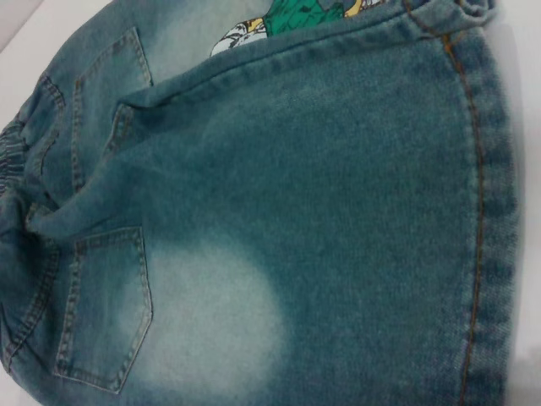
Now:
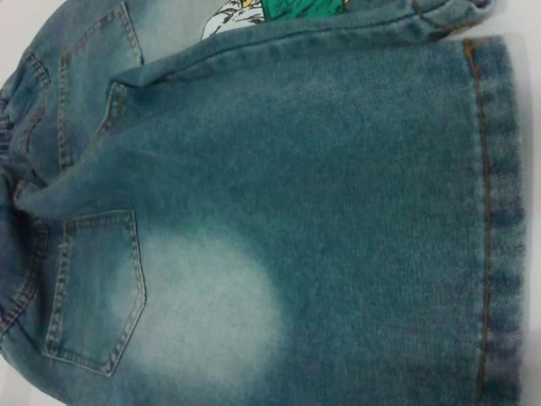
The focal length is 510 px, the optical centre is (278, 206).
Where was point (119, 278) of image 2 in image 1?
[126, 294]
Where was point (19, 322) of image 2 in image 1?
[28, 343]
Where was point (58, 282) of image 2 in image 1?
[69, 302]
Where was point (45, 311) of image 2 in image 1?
[54, 331]
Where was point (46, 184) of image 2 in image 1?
[57, 206]
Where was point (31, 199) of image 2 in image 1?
[43, 221]
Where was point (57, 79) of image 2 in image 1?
[72, 103]
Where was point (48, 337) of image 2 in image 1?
[58, 357]
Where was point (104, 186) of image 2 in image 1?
[112, 204]
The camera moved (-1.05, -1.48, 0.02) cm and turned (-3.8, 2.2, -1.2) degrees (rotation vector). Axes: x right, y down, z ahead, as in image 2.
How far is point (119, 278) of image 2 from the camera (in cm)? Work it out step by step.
In image 1: (126, 294)
Lens distortion: small
With the camera's turn undone = (126, 294) rotated by (3.8, -2.2, 1.2) degrees = (104, 257)
Disparity in y = 257 - 278 = -21 px
Pixels from centre = 257 - 206 = 51 px
Depth = (focal length * move down - pixels from centre * move ahead) / disparity = (510 * (-1.48) - 51 * 0.02) / (-21) = (-754.8 - 1.02) / (-21) = -755.82 / (-21) = 36.0 cm
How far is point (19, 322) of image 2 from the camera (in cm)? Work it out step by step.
In image 1: (28, 343)
Lens distortion: small
With the camera's turn undone = (28, 343) rotated by (3.8, -2.2, 1.2) degrees = (5, 304)
Disparity in y = 304 - 322 = -18 px
Pixels from centre = 304 - 206 = 98 px
Depth = (focal length * move down - pixels from centre * move ahead) / disparity = (510 * (-1.48) - 98 * 0.02) / (-18) = (-754.8 - 1.96) / (-18) = -756.76 / (-18) = 42.0 cm
